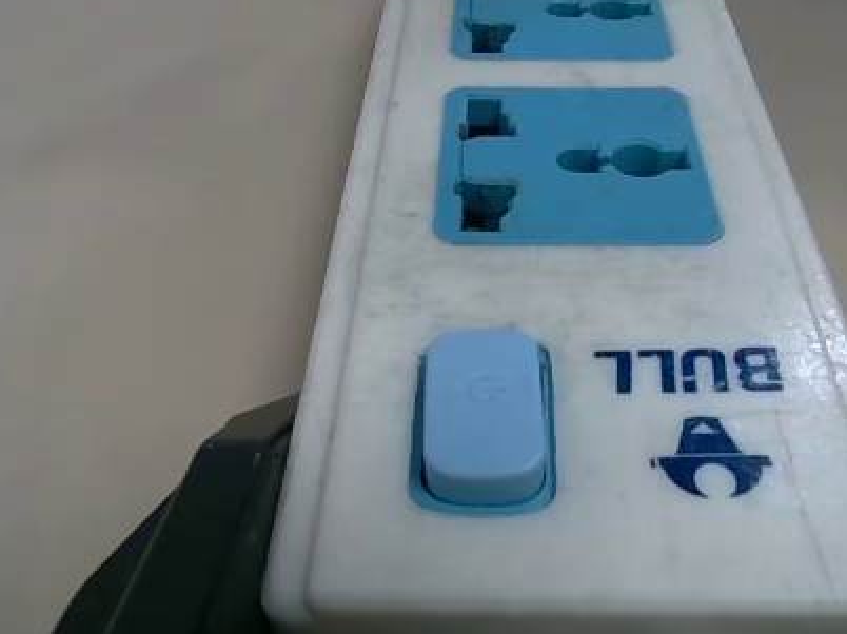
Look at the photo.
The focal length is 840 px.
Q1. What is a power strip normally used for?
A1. Powering several electrical devices

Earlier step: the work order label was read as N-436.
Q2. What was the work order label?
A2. The work order label was N-436.

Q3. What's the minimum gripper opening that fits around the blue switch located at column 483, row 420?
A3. about 1.1 cm

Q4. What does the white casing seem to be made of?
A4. It seems to be made of hard plastic.

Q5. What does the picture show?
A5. A white power strip with light blue sockets and a blue switch lies on a plain beige-grey surface, with upside-down dark blue branding on it and a dark object at the lower left.

